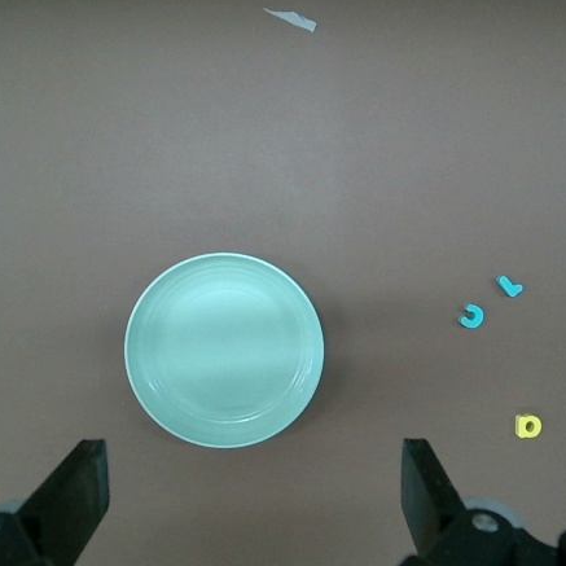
Which side would I find the green plate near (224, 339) on relative to my fingers, left or right?

left

How much more forward travel do the fingers need to be level with the green plate? Measure in centimetres. A rough figure will do.

35 centimeters

